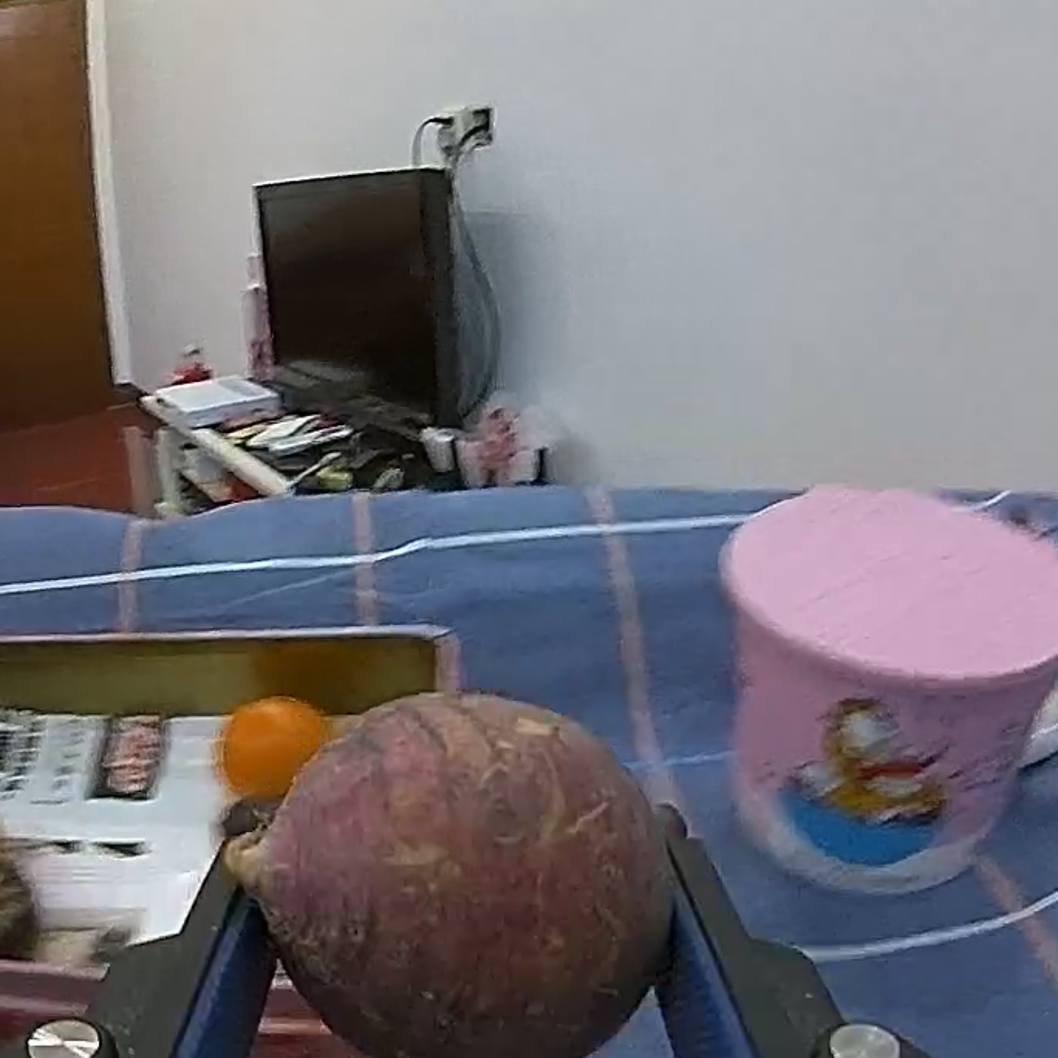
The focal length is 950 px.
The purple round fruit near (457, 879) is approximately 42 mm in width.
Given the pink cup near (904, 628) and the purple round fruit near (457, 879), the farther one from the lens is the pink cup.
